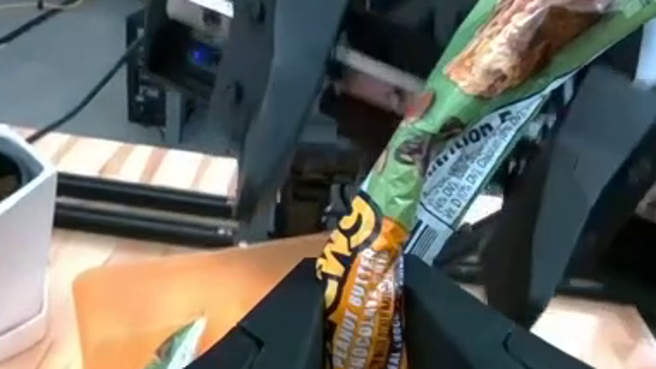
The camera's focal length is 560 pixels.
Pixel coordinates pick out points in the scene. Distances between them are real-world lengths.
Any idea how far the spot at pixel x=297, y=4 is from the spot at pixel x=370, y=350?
97 mm
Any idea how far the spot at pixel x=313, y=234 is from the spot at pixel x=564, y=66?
436 mm
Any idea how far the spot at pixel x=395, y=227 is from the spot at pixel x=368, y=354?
21 mm
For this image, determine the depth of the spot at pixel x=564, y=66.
94 mm
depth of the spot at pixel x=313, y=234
521 mm
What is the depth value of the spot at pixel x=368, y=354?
88 mm
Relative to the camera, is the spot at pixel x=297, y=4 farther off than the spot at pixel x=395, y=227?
yes
